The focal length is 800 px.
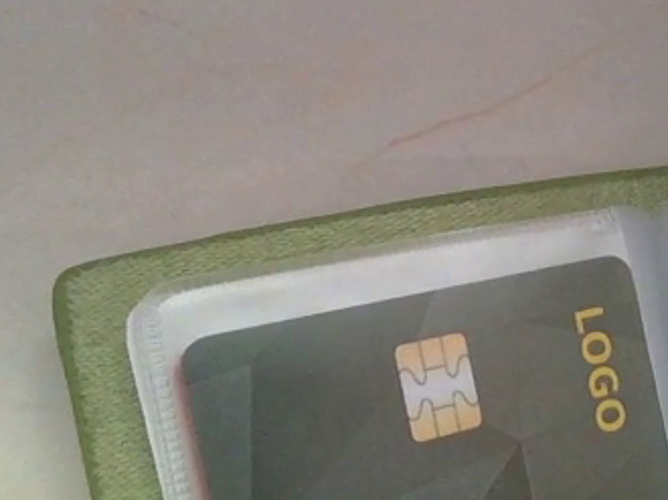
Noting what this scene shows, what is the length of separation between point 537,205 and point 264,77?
0.040 metres

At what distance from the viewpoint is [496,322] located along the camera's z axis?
9.1 centimetres

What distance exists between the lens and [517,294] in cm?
9.2

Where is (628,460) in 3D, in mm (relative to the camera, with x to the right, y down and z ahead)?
(35, 25, 91)

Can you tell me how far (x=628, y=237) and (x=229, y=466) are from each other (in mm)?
57

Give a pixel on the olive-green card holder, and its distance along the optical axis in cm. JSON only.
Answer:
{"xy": [112, 436], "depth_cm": 8.3}

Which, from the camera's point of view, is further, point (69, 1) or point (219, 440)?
point (69, 1)

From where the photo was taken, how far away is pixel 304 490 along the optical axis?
0.270ft

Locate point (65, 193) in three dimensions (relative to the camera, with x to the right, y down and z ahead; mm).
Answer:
(-33, -7, 107)

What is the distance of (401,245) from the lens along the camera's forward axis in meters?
0.093

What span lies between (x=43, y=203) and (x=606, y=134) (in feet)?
0.252

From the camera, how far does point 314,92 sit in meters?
0.111

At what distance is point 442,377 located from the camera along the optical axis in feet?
0.288

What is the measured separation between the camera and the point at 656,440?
93mm

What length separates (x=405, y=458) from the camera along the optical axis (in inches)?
3.35

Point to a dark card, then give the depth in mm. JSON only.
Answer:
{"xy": [454, 496], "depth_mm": 85}

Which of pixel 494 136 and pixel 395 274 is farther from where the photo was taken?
pixel 494 136
